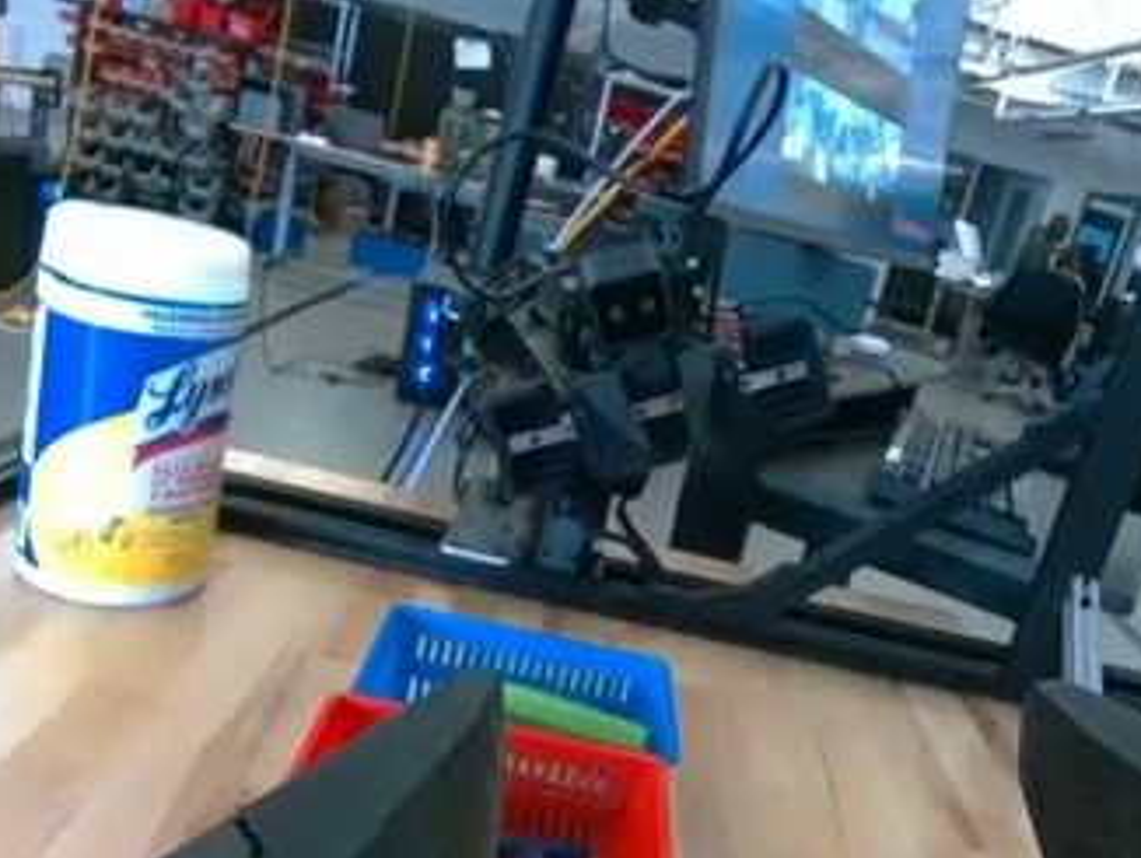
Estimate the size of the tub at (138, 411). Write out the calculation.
Actual size ≈ 20.7 cm
Edge pixels: (95, 604), (154, 213)
Size in the image = √((154 − 95)² + (604 − 213)²) = 395 px
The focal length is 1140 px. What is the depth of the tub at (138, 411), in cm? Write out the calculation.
Depth = focal length × actual size / size in the image = 1140 × 20.7 / 395 = 59.7 cm
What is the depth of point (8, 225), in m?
3.109
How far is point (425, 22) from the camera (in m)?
4.073
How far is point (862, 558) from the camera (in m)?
0.818
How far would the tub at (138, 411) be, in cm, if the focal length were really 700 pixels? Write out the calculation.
Depth = focal length × actual size / size in the image = 700 × 20.7 / 395 = 36.7 cm
